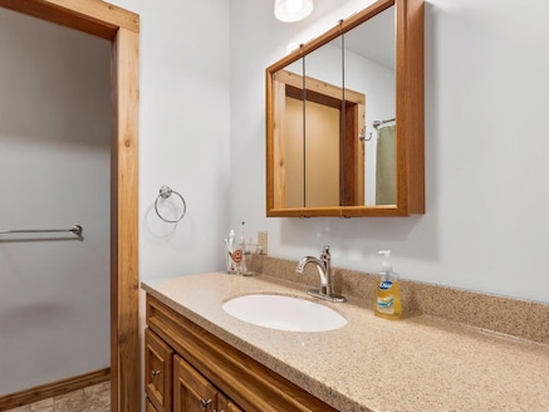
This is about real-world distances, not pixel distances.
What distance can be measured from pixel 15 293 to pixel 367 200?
2052 mm

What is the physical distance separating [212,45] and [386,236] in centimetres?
140

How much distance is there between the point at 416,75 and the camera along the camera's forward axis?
38.5 inches

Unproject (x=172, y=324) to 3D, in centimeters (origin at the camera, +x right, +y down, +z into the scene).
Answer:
(-38, 43, 107)

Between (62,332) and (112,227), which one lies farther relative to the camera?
(62,332)

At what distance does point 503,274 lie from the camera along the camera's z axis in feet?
2.81

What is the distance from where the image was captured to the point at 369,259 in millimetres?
1126

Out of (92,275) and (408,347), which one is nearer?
(408,347)

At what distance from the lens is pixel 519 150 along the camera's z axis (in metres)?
0.84

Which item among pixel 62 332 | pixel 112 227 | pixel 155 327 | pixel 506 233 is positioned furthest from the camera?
pixel 62 332

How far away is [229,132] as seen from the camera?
1.77 meters

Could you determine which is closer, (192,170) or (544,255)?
(544,255)

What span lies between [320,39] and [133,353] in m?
1.57

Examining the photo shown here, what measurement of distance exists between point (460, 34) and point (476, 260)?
2.03 ft

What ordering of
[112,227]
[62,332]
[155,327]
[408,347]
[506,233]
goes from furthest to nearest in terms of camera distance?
1. [62,332]
2. [112,227]
3. [155,327]
4. [506,233]
5. [408,347]

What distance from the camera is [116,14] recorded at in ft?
4.40

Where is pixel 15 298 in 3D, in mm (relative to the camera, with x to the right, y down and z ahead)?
(-1588, 565, 1677)

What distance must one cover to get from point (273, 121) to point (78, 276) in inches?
65.3

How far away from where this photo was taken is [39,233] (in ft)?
5.77

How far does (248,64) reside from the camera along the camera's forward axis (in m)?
1.66

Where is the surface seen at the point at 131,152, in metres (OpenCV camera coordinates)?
(-0.69, -0.25, 1.37)

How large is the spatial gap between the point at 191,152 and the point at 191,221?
373mm

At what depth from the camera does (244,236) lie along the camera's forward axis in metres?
1.65
